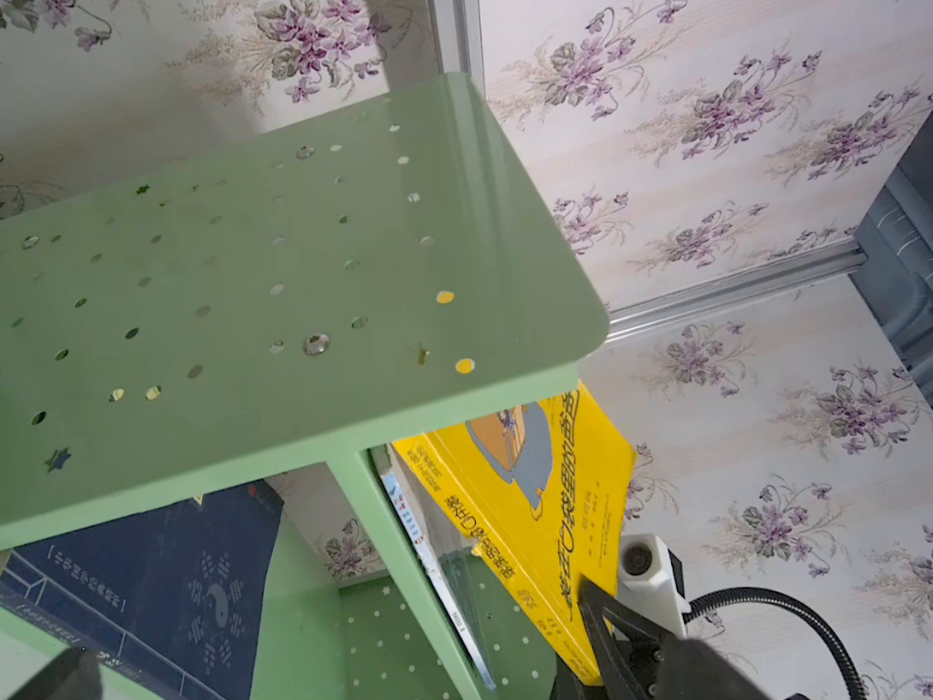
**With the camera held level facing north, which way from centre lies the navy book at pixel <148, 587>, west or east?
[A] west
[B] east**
A

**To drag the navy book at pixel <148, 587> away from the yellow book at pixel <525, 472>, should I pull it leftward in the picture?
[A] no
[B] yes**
B

